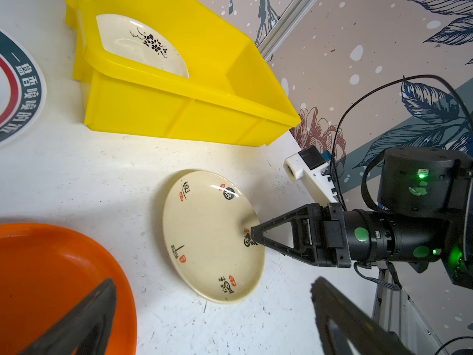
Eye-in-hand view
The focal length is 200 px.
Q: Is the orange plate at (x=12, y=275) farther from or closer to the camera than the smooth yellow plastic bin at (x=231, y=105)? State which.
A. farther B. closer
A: B. closer
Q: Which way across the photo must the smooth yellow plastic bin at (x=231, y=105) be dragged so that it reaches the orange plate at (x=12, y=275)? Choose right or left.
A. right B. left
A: B. left
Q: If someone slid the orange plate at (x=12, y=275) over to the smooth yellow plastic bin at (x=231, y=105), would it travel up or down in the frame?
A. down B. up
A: B. up
